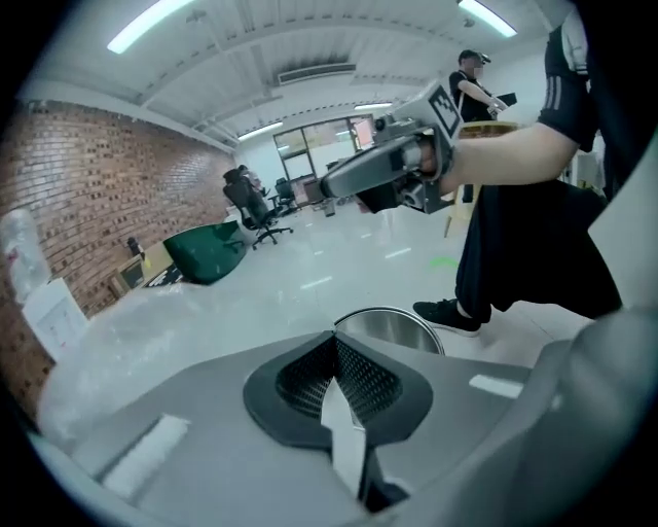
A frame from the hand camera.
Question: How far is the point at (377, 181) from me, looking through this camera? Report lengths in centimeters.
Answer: 13.9

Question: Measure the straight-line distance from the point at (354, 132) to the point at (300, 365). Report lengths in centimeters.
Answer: 540.5

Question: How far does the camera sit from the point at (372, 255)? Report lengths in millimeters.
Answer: 1142

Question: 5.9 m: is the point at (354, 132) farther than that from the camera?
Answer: nope

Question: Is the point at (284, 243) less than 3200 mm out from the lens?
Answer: yep

